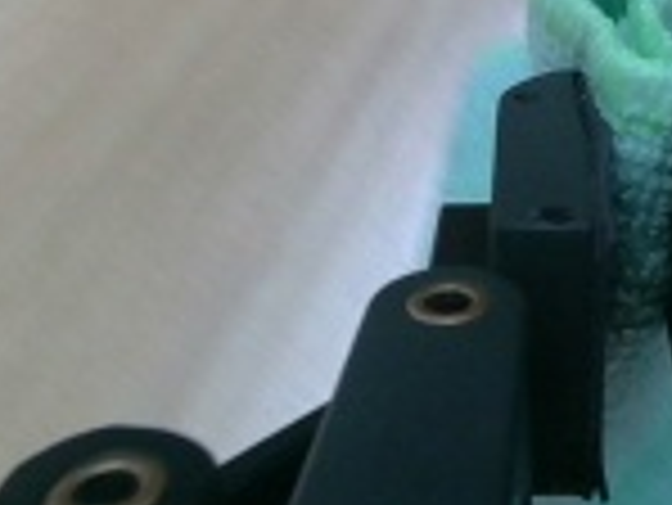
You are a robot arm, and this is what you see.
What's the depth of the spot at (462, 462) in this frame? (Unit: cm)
6.2
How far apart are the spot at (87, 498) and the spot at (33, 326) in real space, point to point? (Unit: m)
0.149
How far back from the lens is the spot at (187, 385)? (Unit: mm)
201
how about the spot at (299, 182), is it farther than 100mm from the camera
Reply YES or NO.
YES
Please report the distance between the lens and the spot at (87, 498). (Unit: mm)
68
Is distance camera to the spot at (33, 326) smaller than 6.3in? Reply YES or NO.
NO
